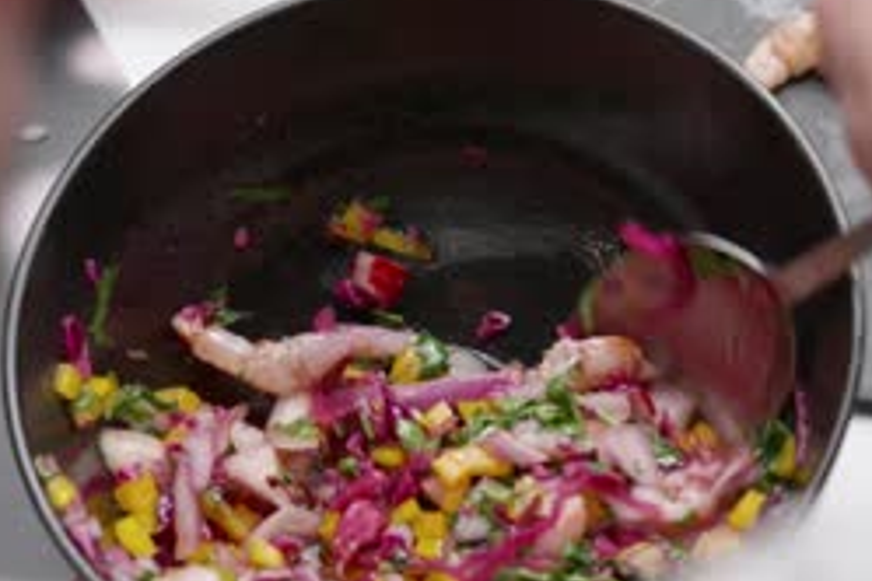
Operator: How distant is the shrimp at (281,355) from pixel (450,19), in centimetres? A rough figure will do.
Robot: Somewhere around 9 centimetres.
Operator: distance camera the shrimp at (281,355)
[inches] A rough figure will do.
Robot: 29 inches, roughly.
